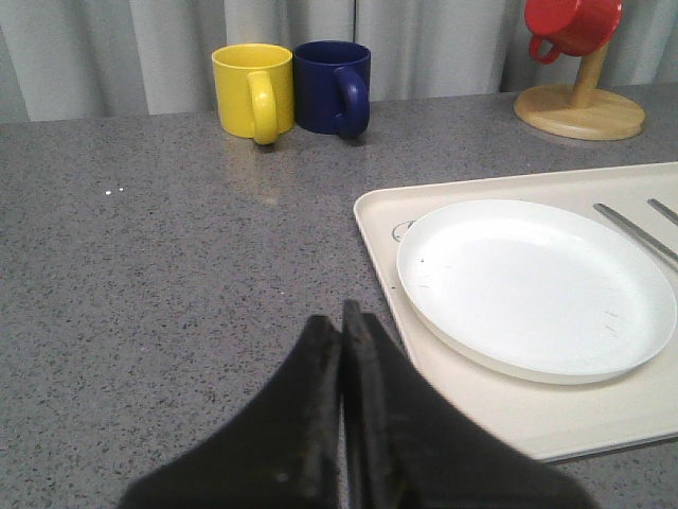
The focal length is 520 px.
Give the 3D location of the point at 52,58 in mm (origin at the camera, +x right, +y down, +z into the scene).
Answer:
(-324, -194, 591)

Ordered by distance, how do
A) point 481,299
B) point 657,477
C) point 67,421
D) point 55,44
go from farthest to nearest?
point 55,44
point 481,299
point 67,421
point 657,477

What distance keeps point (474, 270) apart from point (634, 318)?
0.108 metres

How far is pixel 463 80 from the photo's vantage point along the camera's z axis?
689 mm

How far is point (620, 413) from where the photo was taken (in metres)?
0.296

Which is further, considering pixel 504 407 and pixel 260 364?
pixel 260 364

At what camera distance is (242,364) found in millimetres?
323

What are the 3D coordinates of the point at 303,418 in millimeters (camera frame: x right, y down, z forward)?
(-5, 26, 74)

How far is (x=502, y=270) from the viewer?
393 mm

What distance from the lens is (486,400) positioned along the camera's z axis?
0.302 metres

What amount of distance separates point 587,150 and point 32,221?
55.0cm

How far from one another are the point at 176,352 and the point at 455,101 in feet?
1.636

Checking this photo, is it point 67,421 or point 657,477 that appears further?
point 67,421

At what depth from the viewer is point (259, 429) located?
71 millimetres

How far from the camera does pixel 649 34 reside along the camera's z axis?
2.276ft

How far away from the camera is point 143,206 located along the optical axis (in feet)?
1.544

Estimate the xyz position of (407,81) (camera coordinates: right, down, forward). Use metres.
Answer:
(0.090, -0.199, 0.692)

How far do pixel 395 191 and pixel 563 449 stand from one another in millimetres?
258

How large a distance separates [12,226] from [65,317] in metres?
0.141

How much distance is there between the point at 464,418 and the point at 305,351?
3.4 cm

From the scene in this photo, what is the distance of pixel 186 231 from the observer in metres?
0.439

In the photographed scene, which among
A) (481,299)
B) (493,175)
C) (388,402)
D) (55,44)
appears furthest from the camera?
(55,44)

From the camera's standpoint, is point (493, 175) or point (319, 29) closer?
point (493, 175)
